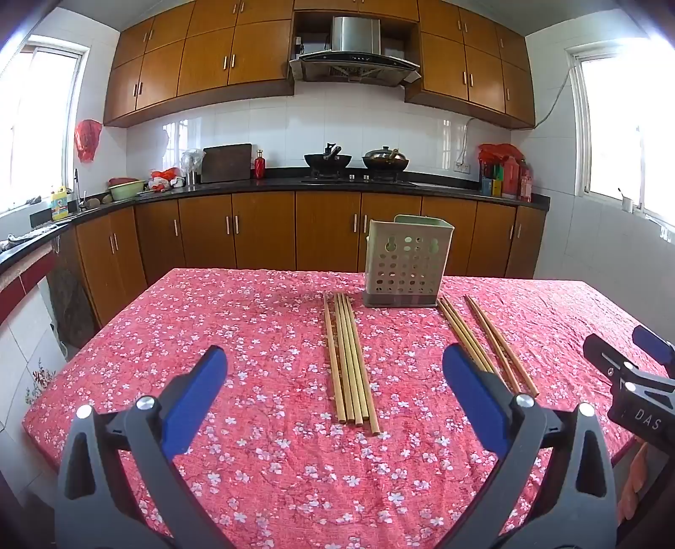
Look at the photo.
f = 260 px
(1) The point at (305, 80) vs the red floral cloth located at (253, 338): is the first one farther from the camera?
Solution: yes
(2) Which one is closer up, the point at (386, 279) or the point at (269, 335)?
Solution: the point at (269, 335)
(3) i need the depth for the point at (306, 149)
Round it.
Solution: about 175 centimetres
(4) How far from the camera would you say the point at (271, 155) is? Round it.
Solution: about 175 centimetres
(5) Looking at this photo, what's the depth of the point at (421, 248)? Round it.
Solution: about 37 centimetres
